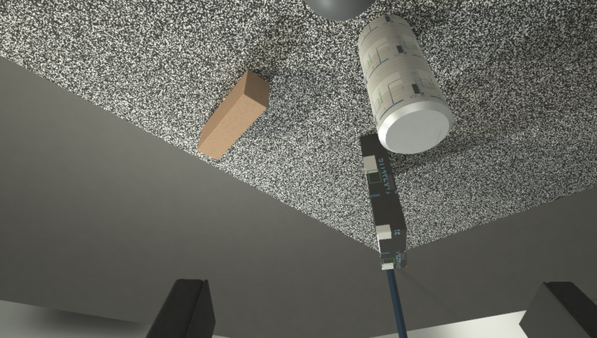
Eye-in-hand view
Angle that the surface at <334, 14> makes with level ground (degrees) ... 39
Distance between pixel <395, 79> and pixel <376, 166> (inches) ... 6.4
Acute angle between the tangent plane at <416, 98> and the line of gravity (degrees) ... 1
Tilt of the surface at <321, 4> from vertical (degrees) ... 53
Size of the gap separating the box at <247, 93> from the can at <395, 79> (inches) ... 4.0
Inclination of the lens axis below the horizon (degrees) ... 39
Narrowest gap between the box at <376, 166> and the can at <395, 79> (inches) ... 4.1
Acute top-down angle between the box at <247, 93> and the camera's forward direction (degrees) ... 40
